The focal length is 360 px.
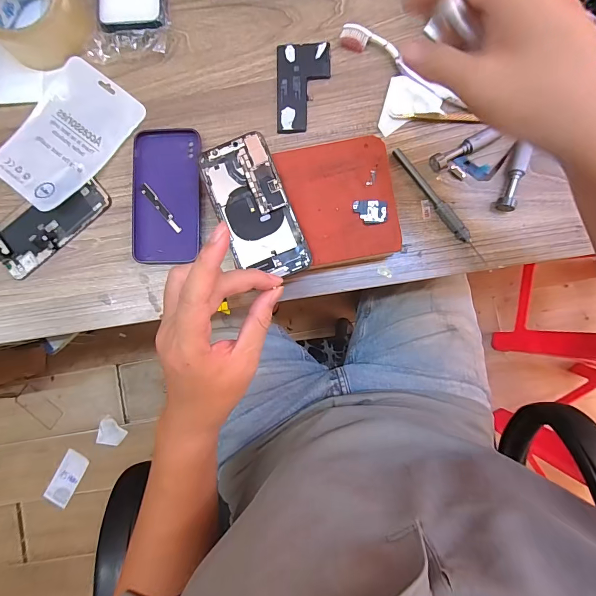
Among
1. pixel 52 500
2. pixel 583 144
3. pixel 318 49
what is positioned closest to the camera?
pixel 583 144

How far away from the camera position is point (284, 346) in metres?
0.574

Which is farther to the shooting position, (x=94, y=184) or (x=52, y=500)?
(x=52, y=500)

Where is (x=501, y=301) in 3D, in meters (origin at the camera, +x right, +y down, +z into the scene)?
(0.590, 0.008, 1.072)

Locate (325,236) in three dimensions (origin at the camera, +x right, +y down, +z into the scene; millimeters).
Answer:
(26, -59, 337)

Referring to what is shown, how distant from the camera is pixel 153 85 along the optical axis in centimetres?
37.8

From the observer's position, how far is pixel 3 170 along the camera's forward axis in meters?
0.366

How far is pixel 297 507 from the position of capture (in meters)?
0.283

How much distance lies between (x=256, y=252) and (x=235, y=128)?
5.94 inches

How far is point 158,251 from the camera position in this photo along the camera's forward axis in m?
0.372

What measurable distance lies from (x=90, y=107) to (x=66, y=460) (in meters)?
1.138

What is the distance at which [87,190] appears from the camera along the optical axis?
1.222 feet

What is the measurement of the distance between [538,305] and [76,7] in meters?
1.245

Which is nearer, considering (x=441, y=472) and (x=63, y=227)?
(x=441, y=472)

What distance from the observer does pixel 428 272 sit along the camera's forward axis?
378mm

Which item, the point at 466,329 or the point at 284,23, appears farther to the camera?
the point at 466,329

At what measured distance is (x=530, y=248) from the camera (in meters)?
0.375

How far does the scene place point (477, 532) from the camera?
0.237m

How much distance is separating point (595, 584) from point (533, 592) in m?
0.034

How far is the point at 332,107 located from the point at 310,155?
0.280ft

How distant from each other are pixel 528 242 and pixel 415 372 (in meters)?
0.227

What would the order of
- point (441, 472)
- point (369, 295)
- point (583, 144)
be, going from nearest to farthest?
point (583, 144) < point (441, 472) < point (369, 295)

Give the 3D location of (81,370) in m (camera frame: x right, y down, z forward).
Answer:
(-0.696, 0.230, 1.115)
